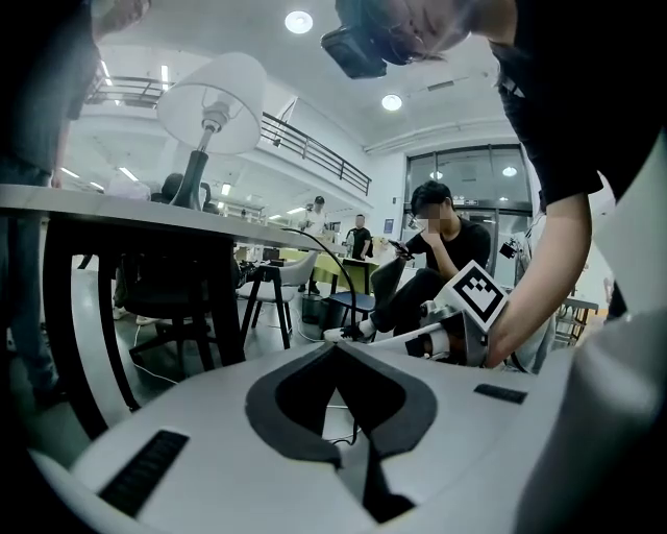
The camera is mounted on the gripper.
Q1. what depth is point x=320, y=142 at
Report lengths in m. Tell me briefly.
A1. The estimated depth of point x=320, y=142 from the camera is 3.51 meters.

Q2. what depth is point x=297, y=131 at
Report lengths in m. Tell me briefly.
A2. The estimated depth of point x=297, y=131 from the camera is 3.02 meters.

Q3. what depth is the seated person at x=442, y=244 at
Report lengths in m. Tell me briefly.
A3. The estimated depth of the seated person at x=442, y=244 from the camera is 0.70 meters.

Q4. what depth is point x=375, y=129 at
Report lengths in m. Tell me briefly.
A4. The estimated depth of point x=375, y=129 from the camera is 3.89 meters.

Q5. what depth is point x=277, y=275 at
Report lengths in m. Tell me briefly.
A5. The estimated depth of point x=277, y=275 from the camera is 0.85 meters.

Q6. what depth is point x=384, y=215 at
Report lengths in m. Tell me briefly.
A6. The estimated depth of point x=384, y=215 from the camera is 4.54 meters.

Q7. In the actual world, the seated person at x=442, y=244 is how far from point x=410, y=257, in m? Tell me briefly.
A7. From the seated person at x=442, y=244 to point x=410, y=257 it is 0.18 meters.

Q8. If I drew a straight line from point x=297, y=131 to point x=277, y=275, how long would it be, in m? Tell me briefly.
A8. The segment joining point x=297, y=131 and point x=277, y=275 has a length of 3.97 meters.

